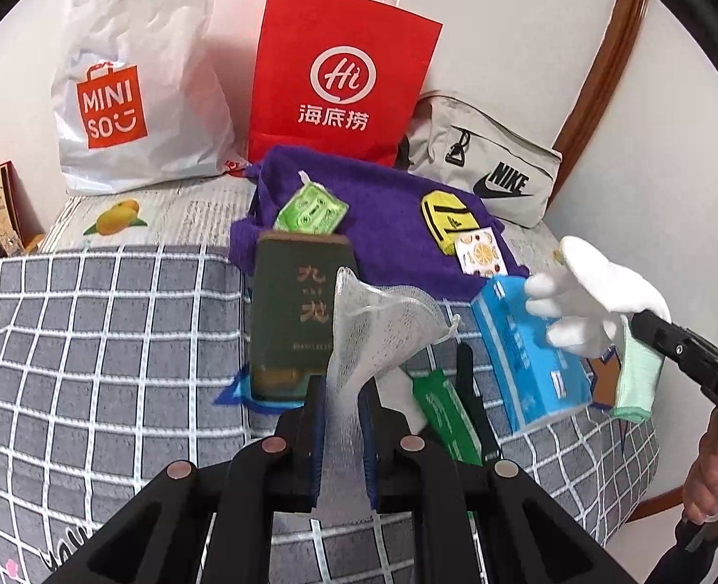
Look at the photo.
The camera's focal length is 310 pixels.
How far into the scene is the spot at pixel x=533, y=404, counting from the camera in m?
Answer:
Approximately 0.226 metres
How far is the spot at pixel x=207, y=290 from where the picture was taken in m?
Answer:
Approximately 0.244 metres
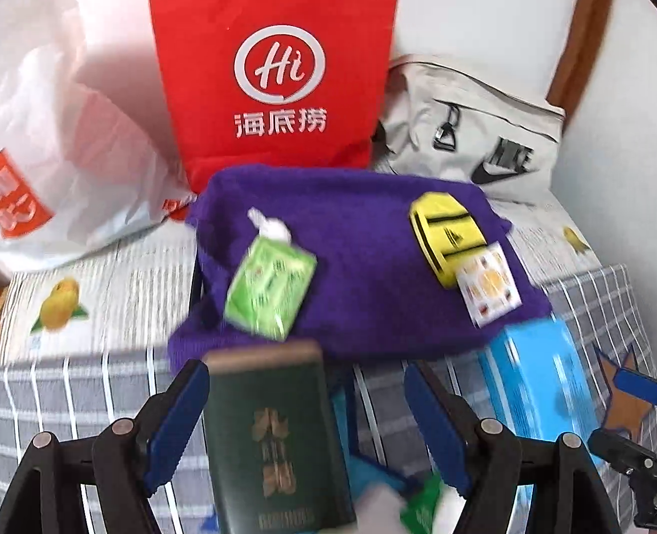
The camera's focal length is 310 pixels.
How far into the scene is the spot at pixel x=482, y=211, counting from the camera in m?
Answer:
Approximately 0.347 metres
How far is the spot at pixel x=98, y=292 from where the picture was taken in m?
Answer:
Approximately 0.251 metres
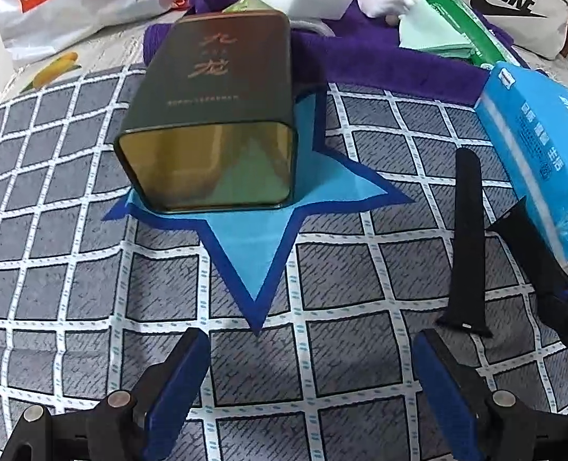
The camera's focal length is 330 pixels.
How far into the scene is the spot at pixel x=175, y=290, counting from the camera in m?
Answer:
Approximately 0.148 metres
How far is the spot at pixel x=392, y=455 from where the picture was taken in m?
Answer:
Approximately 0.108 metres
